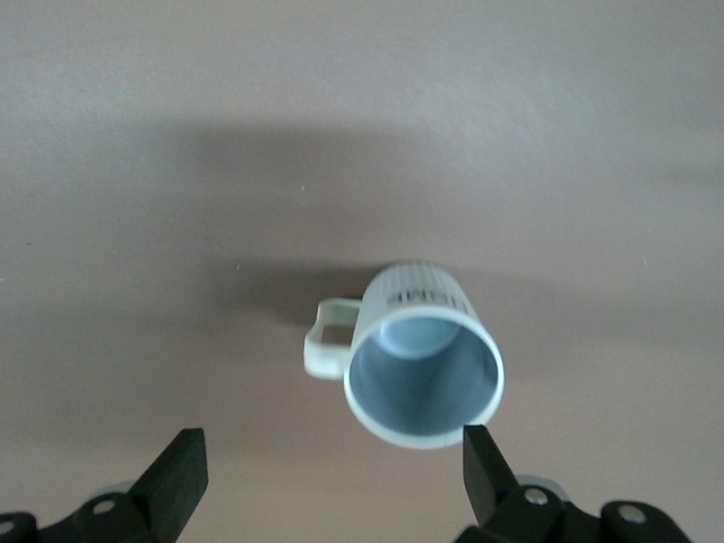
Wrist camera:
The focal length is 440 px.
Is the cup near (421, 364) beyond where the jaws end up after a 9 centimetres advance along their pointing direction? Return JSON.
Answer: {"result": true}
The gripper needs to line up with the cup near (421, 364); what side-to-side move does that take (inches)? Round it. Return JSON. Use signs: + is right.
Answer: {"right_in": 2}
